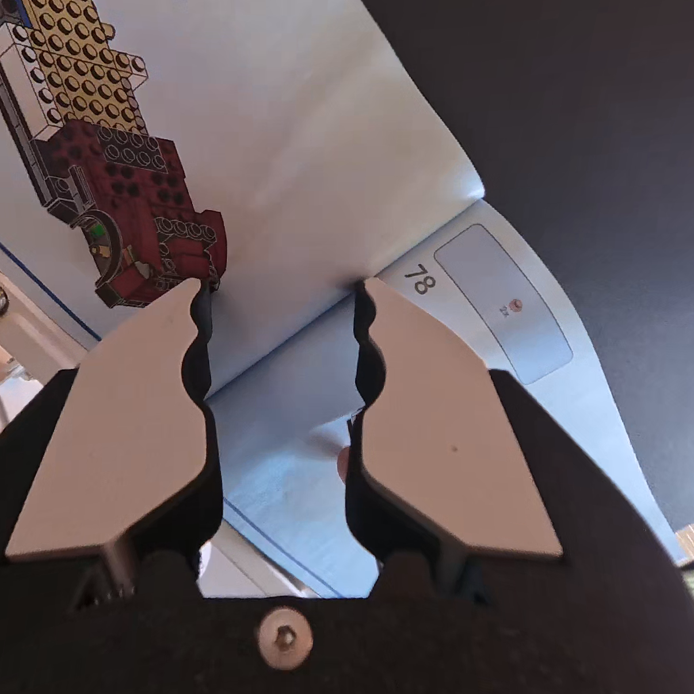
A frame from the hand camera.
Taking the spot at 81,115 as the reference, the spot at 576,419 is farther away by 0.060 m.
The spot at 632,536 is at a depth of 0.071 m.
The spot at 84,314 and the spot at 525,118 are 0.143 m apart.
The distance from the camera to the spot at 525,118 comes out to 0.139 m.
Between the spot at 94,464 and the spot at 81,115, the distance is 0.092 m.
The segment joining the spot at 576,419 and the spot at 670,128 has a length of 0.093 m.
The photo places the spot at 94,464 at a depth of 0.070 m.
Relative to the camera, the spot at 84,314 sits at a depth of 0.129 m.
